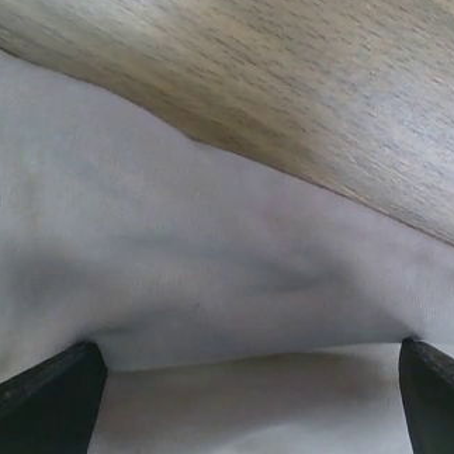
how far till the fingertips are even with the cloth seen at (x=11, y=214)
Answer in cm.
1.9 centimeters

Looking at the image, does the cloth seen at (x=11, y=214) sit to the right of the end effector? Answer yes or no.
No

